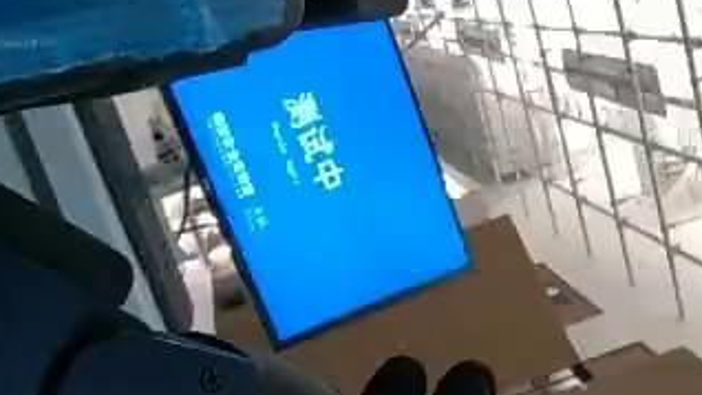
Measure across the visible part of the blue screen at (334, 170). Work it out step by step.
Physical size ≈ 33.1 cm
Edge pixels: (219, 219), (427, 132)
Size in pixels = √((427 - 219)² + (219 - 132)²) = 225 px
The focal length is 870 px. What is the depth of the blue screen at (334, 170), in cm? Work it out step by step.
Depth = focal length · physical size / size in pixels = 870 · 33.1 / 225 = 128.0 cm
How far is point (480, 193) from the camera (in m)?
5.745
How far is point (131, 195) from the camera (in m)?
1.181
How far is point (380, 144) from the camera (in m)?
1.276
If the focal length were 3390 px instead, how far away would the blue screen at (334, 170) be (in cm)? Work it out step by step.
Depth = focal length · physical size / size in pixels = 3390 · 33.1 / 225 = 498.7 cm
